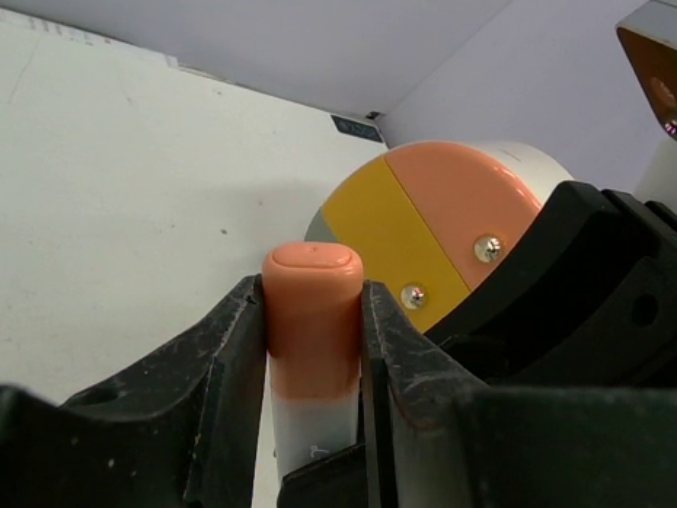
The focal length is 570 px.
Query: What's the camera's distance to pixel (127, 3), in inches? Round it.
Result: 23in.
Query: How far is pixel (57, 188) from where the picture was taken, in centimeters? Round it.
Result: 44cm.
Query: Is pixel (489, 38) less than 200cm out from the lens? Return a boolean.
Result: True
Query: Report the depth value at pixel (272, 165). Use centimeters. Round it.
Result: 65cm.
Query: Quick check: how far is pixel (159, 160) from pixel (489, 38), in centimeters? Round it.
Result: 57cm.
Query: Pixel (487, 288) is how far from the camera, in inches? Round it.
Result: 7in.
